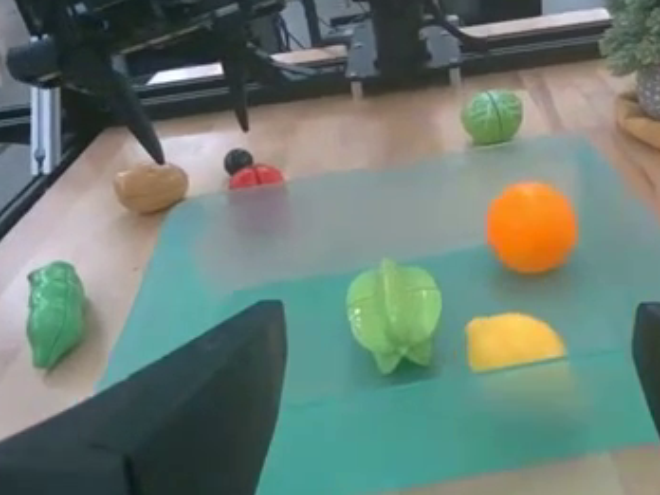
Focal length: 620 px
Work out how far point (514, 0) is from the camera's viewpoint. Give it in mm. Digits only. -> 2263
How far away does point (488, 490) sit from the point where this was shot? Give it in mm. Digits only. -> 255
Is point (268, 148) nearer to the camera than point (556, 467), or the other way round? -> point (556, 467)
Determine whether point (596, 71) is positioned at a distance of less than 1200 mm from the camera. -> Yes
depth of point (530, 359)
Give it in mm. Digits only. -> 279
